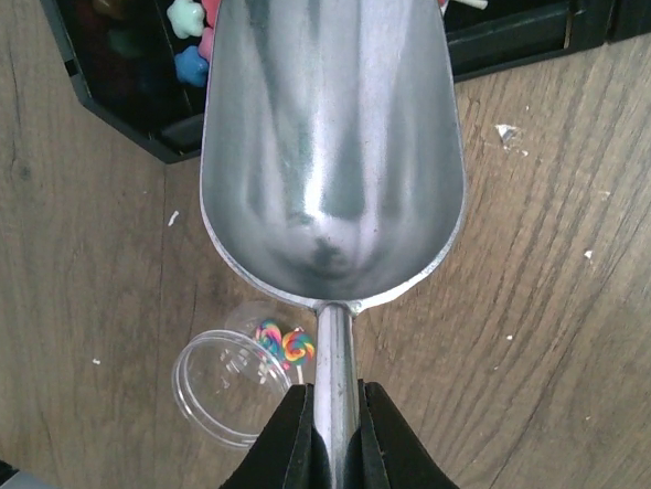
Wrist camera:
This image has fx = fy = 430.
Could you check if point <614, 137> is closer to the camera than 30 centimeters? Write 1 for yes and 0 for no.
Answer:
1
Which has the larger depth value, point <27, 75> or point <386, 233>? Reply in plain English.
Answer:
Point <27, 75> is further.
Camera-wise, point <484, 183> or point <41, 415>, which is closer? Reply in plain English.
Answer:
Going with point <484, 183>.
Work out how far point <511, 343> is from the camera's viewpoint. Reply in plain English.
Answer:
26.9 centimeters from the camera.
